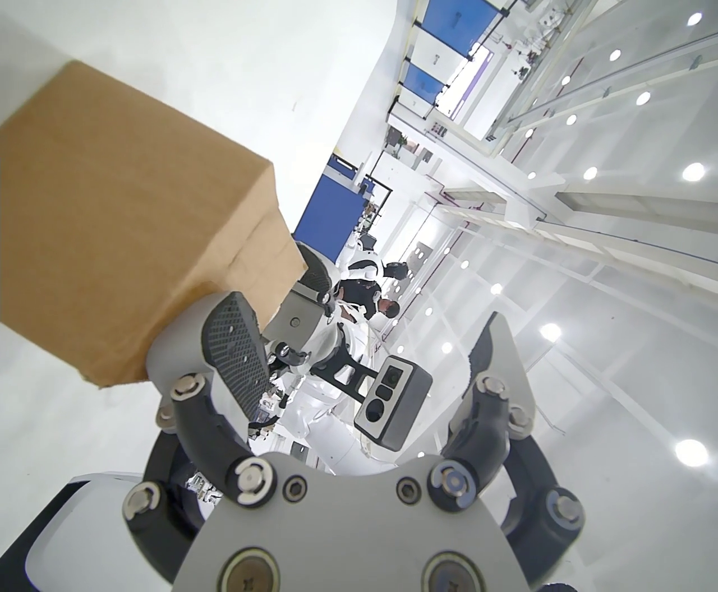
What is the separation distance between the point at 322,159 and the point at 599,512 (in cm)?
890.5

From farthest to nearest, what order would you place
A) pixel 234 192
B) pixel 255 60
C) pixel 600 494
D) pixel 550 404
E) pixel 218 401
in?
pixel 550 404 → pixel 600 494 → pixel 255 60 → pixel 234 192 → pixel 218 401

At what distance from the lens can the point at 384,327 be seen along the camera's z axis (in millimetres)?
10584

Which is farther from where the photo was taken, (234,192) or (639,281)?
(639,281)

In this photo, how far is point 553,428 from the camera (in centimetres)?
672.8

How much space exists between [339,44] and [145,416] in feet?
1.684

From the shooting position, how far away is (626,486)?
16.749 ft

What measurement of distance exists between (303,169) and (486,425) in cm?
44.6

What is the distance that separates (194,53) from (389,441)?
0.877 ft

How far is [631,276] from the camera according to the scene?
6.215 m

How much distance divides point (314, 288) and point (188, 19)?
169mm

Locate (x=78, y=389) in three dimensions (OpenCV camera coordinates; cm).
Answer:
(-19.4, 6.1, 17.9)

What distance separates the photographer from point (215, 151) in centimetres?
8.6

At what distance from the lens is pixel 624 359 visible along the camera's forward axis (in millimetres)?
6031

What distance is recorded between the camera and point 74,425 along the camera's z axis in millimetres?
193

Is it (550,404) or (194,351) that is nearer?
(194,351)

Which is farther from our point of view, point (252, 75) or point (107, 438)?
point (107, 438)

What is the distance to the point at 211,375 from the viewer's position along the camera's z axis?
76mm

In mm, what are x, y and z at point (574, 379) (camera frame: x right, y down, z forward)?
(5909, 1988, 6757)

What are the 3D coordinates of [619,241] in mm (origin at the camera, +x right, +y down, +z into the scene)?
(5875, -1342, 5464)

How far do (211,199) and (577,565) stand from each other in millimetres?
9391

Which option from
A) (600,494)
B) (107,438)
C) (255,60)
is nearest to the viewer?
(255,60)

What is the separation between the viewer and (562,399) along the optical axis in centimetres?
683.3
